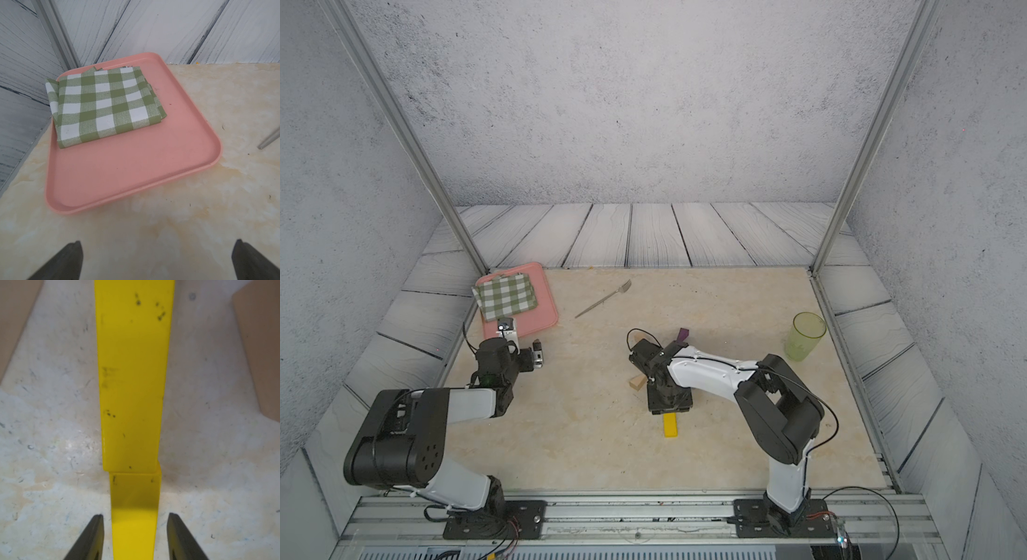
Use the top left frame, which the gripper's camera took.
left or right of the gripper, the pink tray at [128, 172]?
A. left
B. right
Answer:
A
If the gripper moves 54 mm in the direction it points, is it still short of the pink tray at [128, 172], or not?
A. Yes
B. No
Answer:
A
